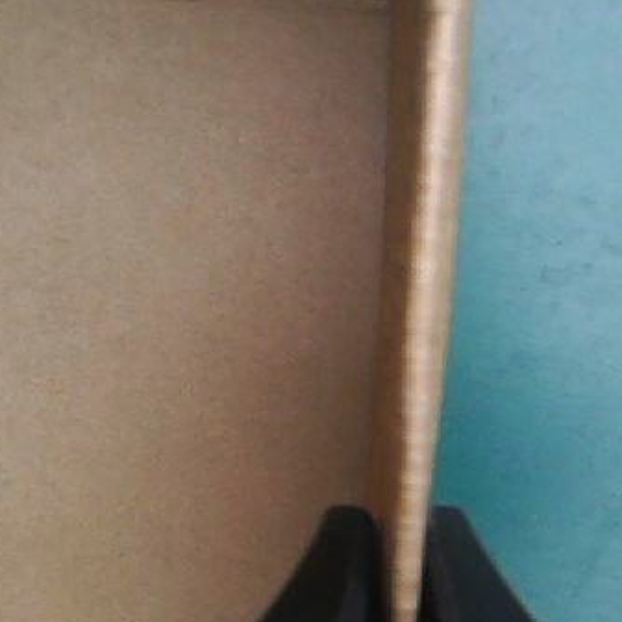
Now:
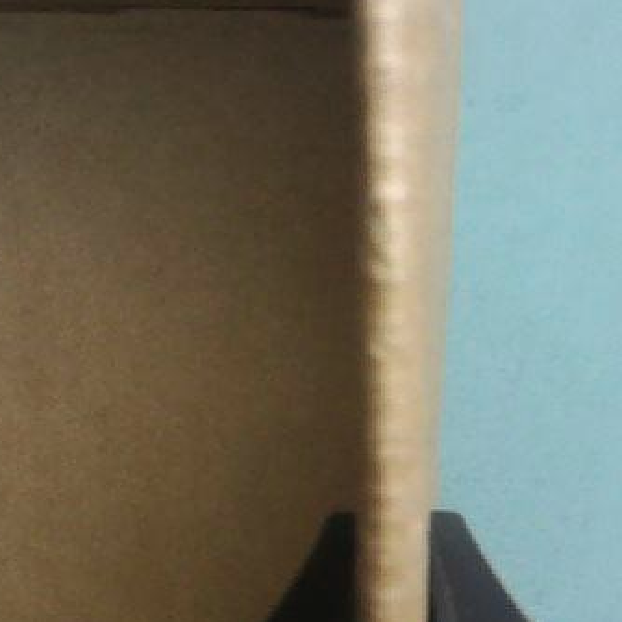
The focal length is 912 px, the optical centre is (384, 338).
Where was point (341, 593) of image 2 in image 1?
on the gripper
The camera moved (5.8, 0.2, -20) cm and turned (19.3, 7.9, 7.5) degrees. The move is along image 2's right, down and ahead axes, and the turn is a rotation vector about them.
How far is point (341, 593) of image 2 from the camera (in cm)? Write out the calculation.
Same point in image 1: it moves with the camera, so can't triangulate
Depth by eye ≈ 9.5 cm
